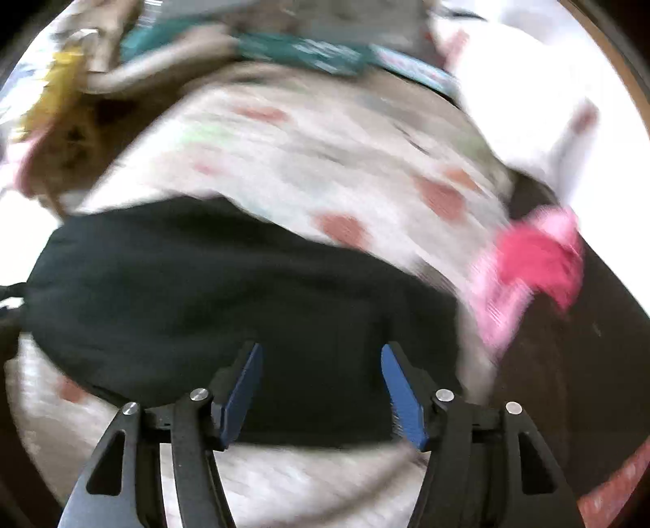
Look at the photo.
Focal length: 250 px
Input: need distance the surface at [398, 169] to the surface at [356, 184]
(in cm) Roughly is fine.
Output: 8 centimetres
Input: What's the range from the camera to the surface at [345, 425]? (in cm) Roughly is fine.
Output: 17 centimetres
Input: How far off is the surface at [398, 169] from whoever took this picture? (in cm) Roughly is fine.
Output: 34 centimetres
Input: Does the surface at [294, 323] or the surface at [356, 184] sit farther from the camera?
Output: The surface at [356, 184]
Input: Range to the surface at [141, 218]? (in cm) Roughly is fine.
Output: 21 centimetres
Input: I want to know how far the surface at [475, 384] is from the camera. (in cm) Roughly is fine.
Output: 22 centimetres
Input: Roughly how far is the surface at [141, 218] from the surface at [345, 425] in the actual scene? (in cm) Roughly is fine.
Output: 28 centimetres
